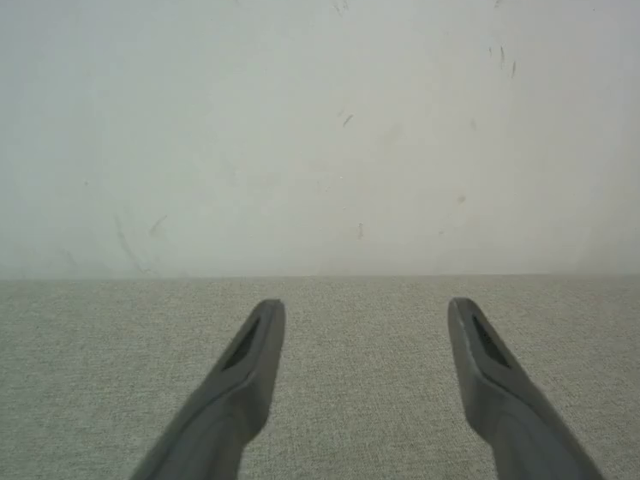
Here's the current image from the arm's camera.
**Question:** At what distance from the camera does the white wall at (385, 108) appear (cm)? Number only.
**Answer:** 45.1

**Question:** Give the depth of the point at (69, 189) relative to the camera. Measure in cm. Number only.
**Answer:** 46.5

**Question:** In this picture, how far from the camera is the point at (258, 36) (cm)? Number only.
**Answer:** 41.0

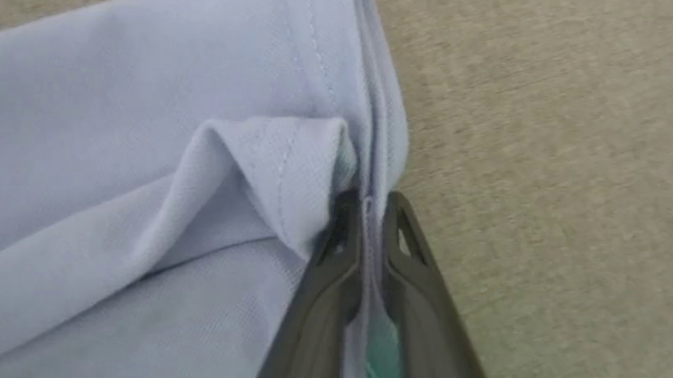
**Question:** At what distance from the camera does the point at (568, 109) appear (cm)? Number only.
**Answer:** 14.7

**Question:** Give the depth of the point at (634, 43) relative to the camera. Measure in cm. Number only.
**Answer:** 15.3

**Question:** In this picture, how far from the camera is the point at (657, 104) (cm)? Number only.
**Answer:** 14.9

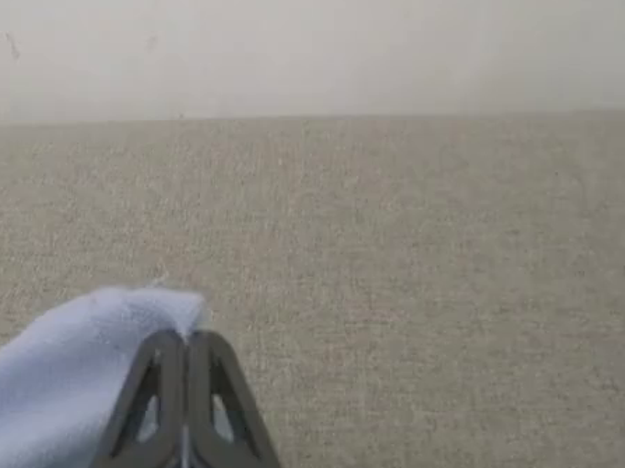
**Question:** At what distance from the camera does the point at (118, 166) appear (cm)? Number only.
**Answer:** 35.2

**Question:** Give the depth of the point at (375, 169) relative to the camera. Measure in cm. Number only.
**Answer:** 35.3

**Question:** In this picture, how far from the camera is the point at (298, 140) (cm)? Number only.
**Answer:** 37.5

